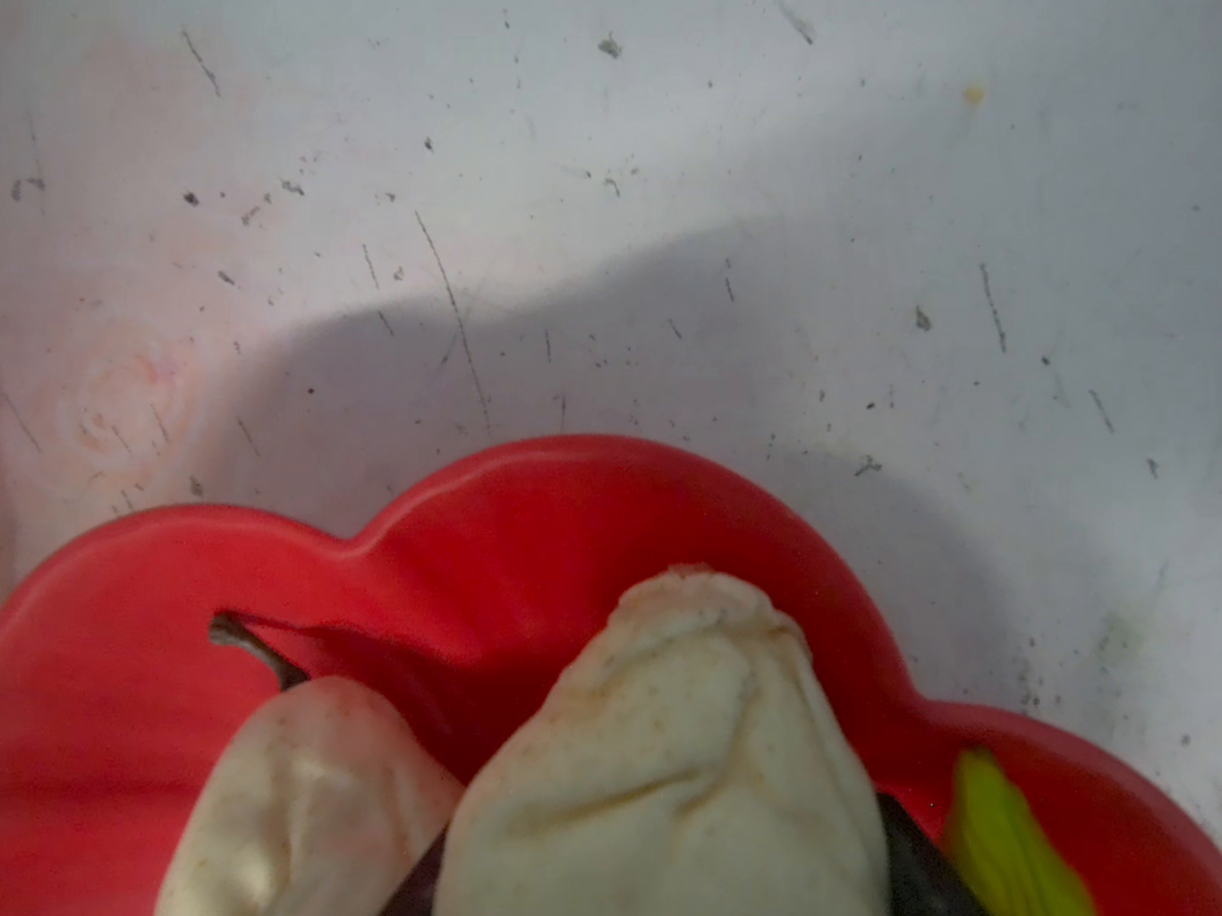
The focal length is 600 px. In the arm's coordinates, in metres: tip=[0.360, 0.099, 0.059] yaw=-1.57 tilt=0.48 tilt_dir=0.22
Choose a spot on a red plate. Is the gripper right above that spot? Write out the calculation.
Red plate: pixel (119, 711)
Going straight down, the gripper lands at: (683, 705)
Error right in the image ≈ -0.103 m
Error up in the image ≈ 0.008 m
Image right, in the arm's axes = (cos(yaw), sin(yaw)) = (cos(-1.57), sin(-1.57)) = (0.001, -1.000)
Image up, in the arm's axes = (-sin(yaw), cos(yaw)) = (1.000, 0.001)
Move = error right · image right + error up · image up = -0.103 · (0.001, -1.000) + 0.008 · (1.000, 0.001) = (0.008, 0.103) m
Target = tip + move = (0.360, 0.099) + (0.008, 0.103) = (0.368, 0.202) m
Length of the move = √(0.008² + 0.103²) = 0.103 m
Lined up (within 0.02 m)? 0.103 ≥ 0.02, so no
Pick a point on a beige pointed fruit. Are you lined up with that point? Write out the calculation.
Beige pointed fruit: pixel (677, 741)
Going straight down, the gripper lands at: (683, 705)
Error right in the image ≈ 0.005 m
Error up in the image ≈ 0.022 m (measured in the arm's xy plane; from this camera angle, the point appears below the landing spot)
Image right, in the arm's axes = (cos(yaw), sin(yaw)) = (cos(-1.57), sin(-1.57)) = (0.001, -1.000)
Image up, in the arm's axes = (-sin(yaw), cos(yaw)) = (1.000, 0.001)
Move = error right · image right + error up · image up = 0.005 · (0.001, -1.000) + 0.022 · (1.000, 0.001) = (0.022, -0.005) m
Target = tip + move = (0.360, 0.099) + (0.022, -0.005) = (0.382, 0.094) m
Length of the move = √(0.022² + (-0.005)²) = 0.023 m
Lined up (within 0.02 m)? 0.023 ≥ 0.02, so no
